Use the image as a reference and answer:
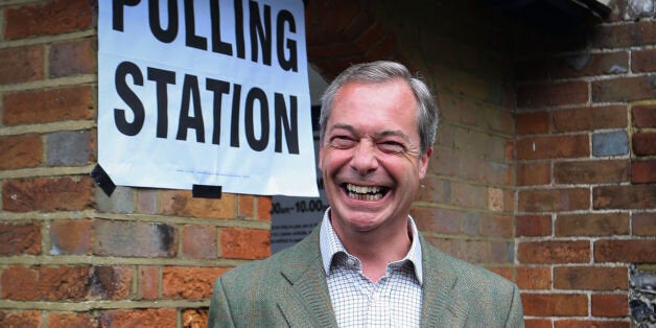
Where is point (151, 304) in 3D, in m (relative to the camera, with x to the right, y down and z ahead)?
(-0.47, 0.37, 2.62)

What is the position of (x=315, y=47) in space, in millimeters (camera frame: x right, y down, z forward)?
(-47, -457, 3867)

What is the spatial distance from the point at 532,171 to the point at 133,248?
229 cm

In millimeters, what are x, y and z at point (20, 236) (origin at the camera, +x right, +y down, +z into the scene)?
(-805, 190, 2578)

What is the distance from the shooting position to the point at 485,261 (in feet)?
13.8

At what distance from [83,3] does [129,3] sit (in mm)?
130

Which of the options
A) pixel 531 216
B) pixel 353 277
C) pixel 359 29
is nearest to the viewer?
pixel 353 277

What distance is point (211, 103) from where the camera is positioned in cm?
284

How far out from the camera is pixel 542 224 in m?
4.33

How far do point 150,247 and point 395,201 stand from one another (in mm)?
718

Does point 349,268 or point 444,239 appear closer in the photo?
point 349,268

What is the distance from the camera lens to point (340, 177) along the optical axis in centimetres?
231

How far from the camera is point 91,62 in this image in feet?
8.29

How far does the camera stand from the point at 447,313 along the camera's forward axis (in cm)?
233

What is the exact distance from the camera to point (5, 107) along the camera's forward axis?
2652 millimetres

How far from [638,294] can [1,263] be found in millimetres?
2614

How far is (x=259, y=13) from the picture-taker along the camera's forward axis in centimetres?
305

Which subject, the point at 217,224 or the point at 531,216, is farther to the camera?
the point at 531,216

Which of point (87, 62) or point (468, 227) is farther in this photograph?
point (468, 227)

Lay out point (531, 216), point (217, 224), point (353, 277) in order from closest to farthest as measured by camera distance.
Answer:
point (353, 277)
point (217, 224)
point (531, 216)

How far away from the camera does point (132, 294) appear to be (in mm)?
2561

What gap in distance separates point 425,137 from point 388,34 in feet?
4.38

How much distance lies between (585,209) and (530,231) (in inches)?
10.8
